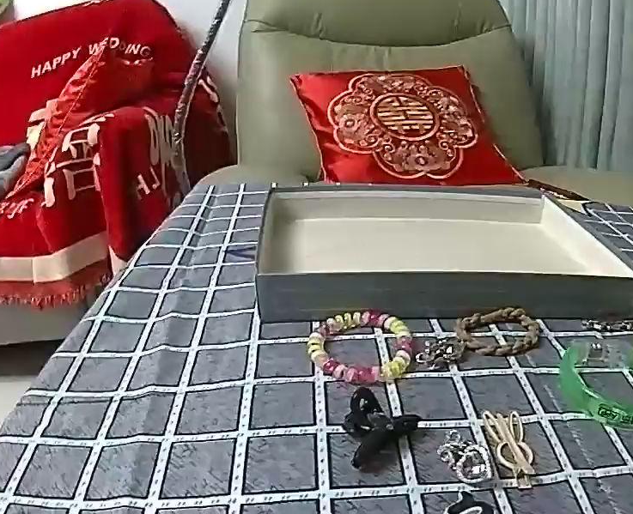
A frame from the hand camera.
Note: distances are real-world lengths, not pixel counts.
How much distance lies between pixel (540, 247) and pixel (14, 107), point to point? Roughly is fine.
1.62 metres

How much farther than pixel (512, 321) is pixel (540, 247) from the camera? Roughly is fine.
0.13 metres

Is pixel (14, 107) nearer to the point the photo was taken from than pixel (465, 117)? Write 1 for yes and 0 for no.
0

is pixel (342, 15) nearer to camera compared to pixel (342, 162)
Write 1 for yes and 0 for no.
0

